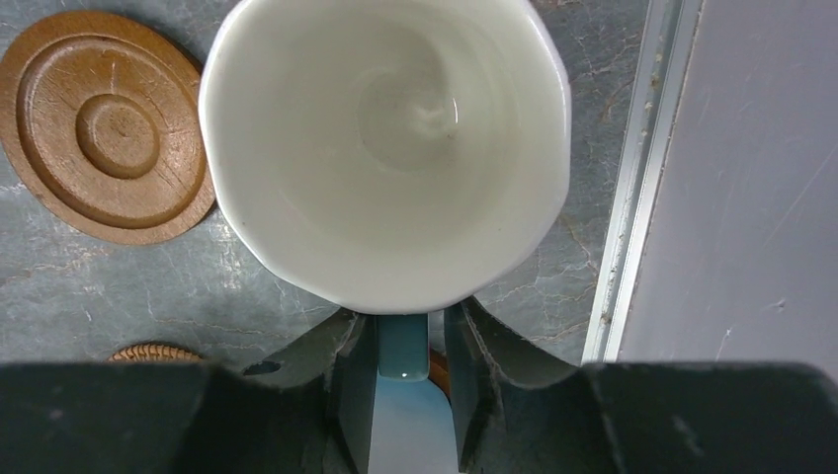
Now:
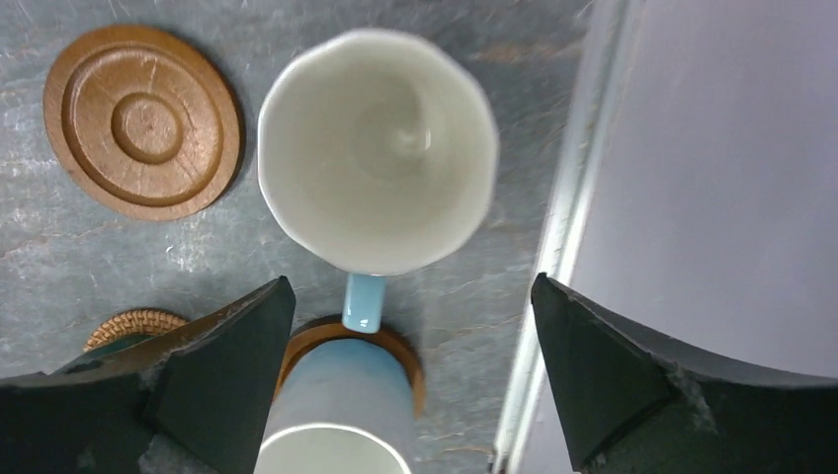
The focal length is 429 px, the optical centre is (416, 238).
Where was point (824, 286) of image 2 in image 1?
out of view
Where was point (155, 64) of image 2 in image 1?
[115, 57]
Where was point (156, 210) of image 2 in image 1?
[141, 232]
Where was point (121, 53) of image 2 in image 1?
[72, 48]
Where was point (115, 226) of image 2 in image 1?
[101, 253]
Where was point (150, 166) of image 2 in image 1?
[128, 181]
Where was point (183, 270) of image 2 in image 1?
[182, 297]
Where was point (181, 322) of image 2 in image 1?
[189, 354]
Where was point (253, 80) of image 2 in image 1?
hidden
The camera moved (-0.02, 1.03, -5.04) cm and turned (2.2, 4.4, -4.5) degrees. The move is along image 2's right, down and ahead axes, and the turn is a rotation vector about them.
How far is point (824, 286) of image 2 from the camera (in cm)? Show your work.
Match in image 1: out of view, so can't triangulate
Estimated depth ≈ 13.9 cm
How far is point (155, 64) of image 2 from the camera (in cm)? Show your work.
Match in image 1: (115, 57)
Lens distortion: small
Without the rotation = (115, 57) rotated by (-2.2, -4.4, 4.5) degrees = (84, 41)
Shift in x = 84 - 155 = -71 px
Pixels from centre = 84 - 416 = -332 px
Depth = (focal length * move right - pixels from centre * move ahead) / shift = (429 * (-0.02) - (-332) * (-5.04)) / (-71) = (-8.58 - 1673.28) / (-71) = -1681.86 / (-71) = 23.7 cm
